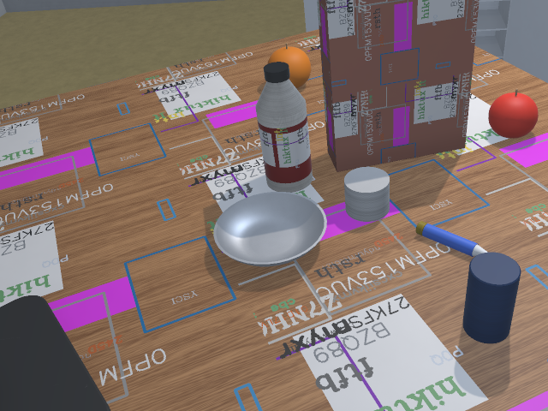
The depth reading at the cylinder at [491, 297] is 0.496 m.
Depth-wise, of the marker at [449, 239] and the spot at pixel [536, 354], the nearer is the spot at pixel [536, 354].
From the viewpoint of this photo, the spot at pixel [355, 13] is 0.657 m away.
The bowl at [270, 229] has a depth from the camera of 0.696 m.
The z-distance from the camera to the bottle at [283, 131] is 0.702 m.
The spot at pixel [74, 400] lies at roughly 0.527 m from the camera.
